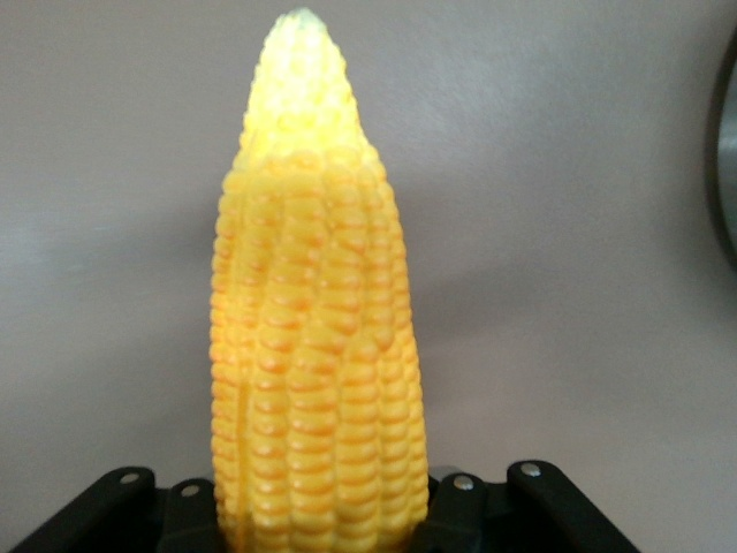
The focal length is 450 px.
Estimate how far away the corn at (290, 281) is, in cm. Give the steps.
True size ~ 4.2 cm
Edges: (212, 282), (407, 280)
Apparent size = sqrt((407 - 212)**2 + (282 - 280)**2) = 195 px
Distance from the camera = focal length * true size / apparent size = 450 * 4.2 / 195 = 9.7 cm
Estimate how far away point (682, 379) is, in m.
0.23
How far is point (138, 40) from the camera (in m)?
0.19
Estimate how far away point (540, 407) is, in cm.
23.5
